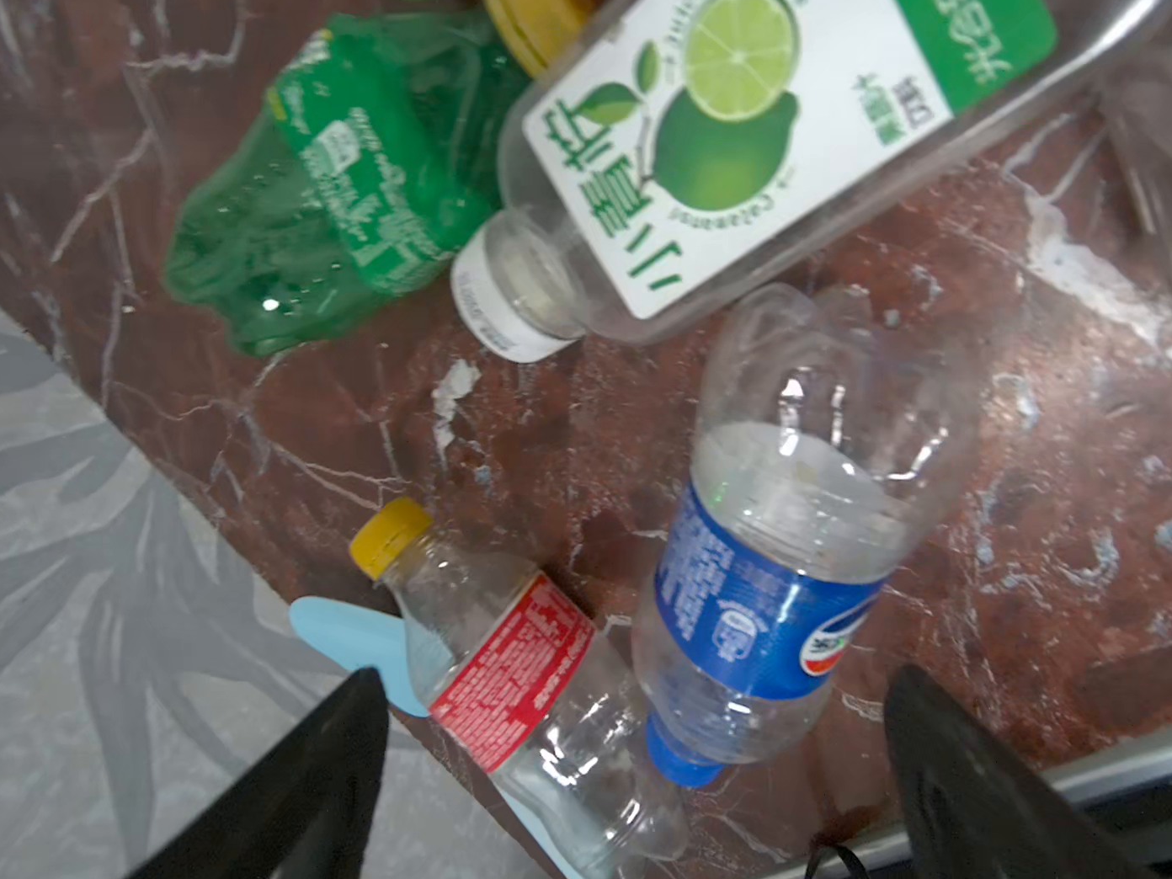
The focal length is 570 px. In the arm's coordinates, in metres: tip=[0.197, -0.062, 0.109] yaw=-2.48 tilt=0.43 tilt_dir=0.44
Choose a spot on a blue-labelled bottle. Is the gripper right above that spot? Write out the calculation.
Blue-labelled bottle: pixel (760, 619)
Going straight down, the gripper lands at: (712, 539)
Error right in the image ≈ 0.013 m
Error up in the image ≈ -0.017 m
Image right, in the arm's axes = (cos(yaw), sin(yaw)) = (cos(-2.48), sin(-2.48)) = (-0.789, -0.614)
Image up, in the arm's axes = (-sin(yaw), cos(yaw)) = (0.614, -0.789)
Move = error right × image right + error up × image up = 0.013 × (-0.789, -0.614) + (-0.017) × (0.614, -0.789) = (-0.021, 0.005) m
Target = tip + move = (0.197, -0.062) + (-0.021, 0.005) = (0.176, -0.057) m
Distance to move = √((-0.021)² + 0.005²) = 0.022 m
Lined up (within 0.02 m)? 0.022 ≥ 0.02, so no
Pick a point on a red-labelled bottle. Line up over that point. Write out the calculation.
Red-labelled bottle: pixel (516, 672)
Going straight down, the gripper lands at: (712, 539)
Error right in the image ≈ -0.069 m
Error up in the image ≈ -0.079 m
Image right, in the arm's axes = (cos(yaw), sin(yaw)) = (cos(-2.48), sin(-2.48)) = (-0.789, -0.614)
Image up, in the arm's axes = (-sin(yaw), cos(yaw)) = (0.614, -0.789)
Move = error right × image right + error up × image up = -0.069 × (-0.789, -0.614) + (-0.079) × (0.614, -0.789) = (0.006, 0.105) m
Target = tip + move = (0.197, -0.062) + (0.006, 0.105) = (0.203, 0.043) m
Distance to move = √(0.006² + 0.105²) = 0.105 m
Lined up to begin with (within 0.02 m)? 0.105 ≥ 0.02, so no
